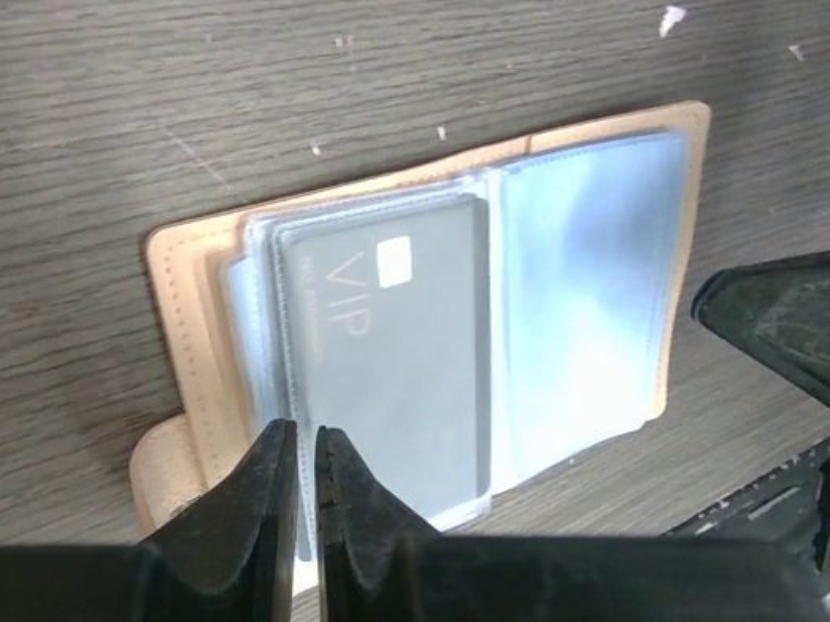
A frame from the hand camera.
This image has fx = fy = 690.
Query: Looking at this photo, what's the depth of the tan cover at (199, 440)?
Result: About 15.6 cm
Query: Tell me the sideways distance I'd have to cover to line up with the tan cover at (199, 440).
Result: Left: 2.4 cm
